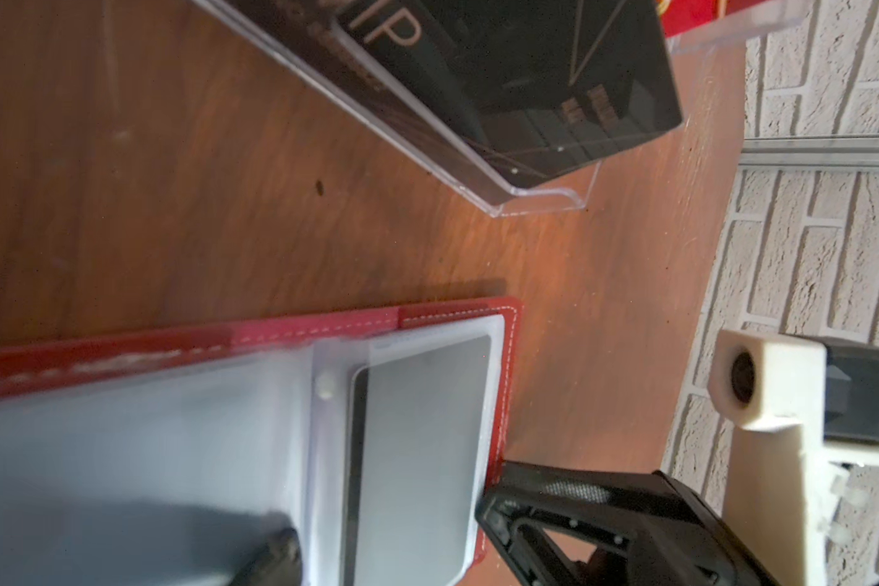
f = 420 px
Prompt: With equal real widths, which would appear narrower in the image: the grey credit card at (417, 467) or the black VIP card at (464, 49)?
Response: The grey credit card

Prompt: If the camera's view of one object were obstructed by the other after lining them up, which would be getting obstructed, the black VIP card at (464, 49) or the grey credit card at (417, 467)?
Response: The grey credit card

